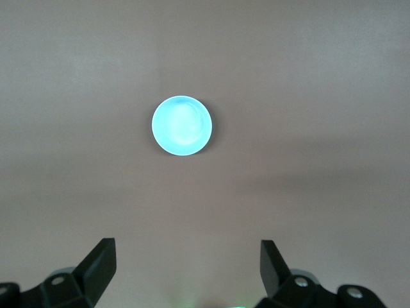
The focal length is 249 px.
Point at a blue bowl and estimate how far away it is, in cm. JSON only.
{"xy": [182, 125], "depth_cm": 53.5}
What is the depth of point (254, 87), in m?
0.519
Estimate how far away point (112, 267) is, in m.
0.143
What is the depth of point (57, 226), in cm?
60.1
